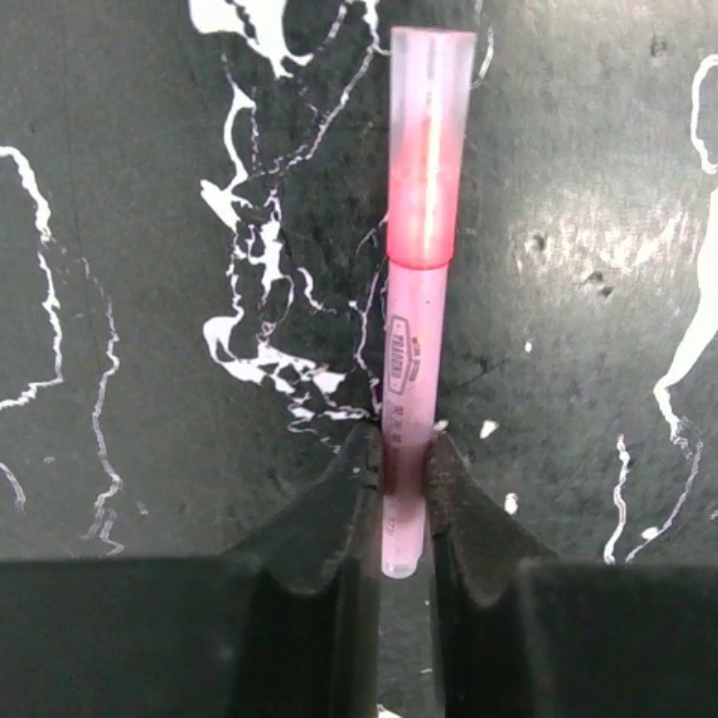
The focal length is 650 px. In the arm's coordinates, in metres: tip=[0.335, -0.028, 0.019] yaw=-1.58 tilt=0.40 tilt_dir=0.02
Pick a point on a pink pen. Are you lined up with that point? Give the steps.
Pink pen: pixel (419, 299)
Where the gripper would land: (404, 440)
Gap right in the image: about 0.004 m
Gap up in the image: about 0.042 m
Image right, in the arm's axes = (cos(yaw), sin(yaw)) = (cos(-1.58), sin(-1.58)) = (-0.009, -1.000)
Image up, in the arm's axes = (-sin(yaw), cos(yaw)) = (1.000, -0.009)
Move = gap right * image right + gap up * image up = 0.004 * (-0.009, -1.000) + 0.042 * (1.000, -0.009) = (0.042, -0.004) m
New position = tip + move = (0.335, -0.028) + (0.042, -0.004) = (0.377, -0.032) m
Length of the move = sqrt(0.042^2 + (-0.004)^2) = 0.042 m
Lined up (within 0.02 m)? 0.042 >= 0.02, so no
